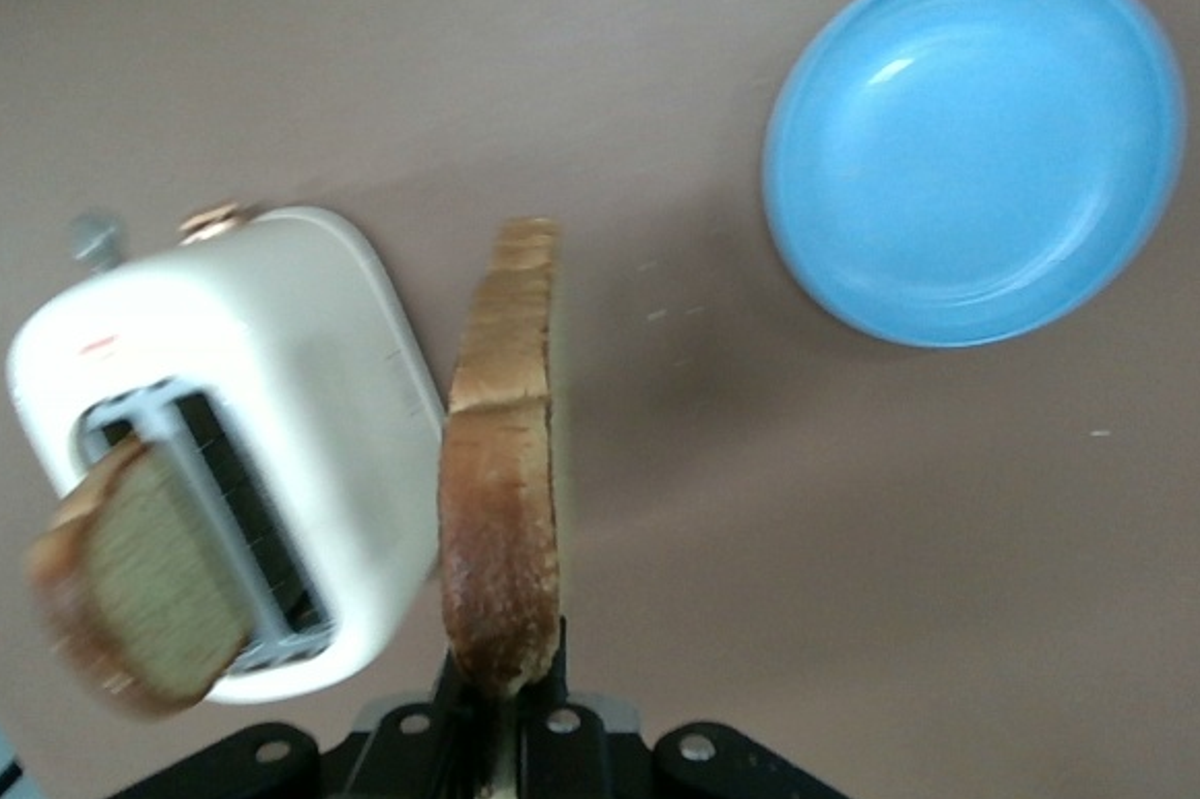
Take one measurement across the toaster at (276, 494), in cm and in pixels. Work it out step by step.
Actual size ~ 21.0 cm
Opposite edges: (157, 255), (362, 665)
Size in the image = sqrt((362 - 157)**2 + (665 - 255)**2) = 458 px
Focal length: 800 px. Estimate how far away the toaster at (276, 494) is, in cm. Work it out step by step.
Distance from the camera = focal length * actual size / size in the image = 800 * 21.0 / 458 = 36.7 cm
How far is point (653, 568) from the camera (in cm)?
52.8
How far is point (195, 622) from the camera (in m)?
0.35
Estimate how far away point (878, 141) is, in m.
0.42
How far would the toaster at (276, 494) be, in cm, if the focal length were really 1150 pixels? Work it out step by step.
Distance from the camera = focal length * actual size / size in the image = 1150 * 21.0 / 458 = 52.7 cm
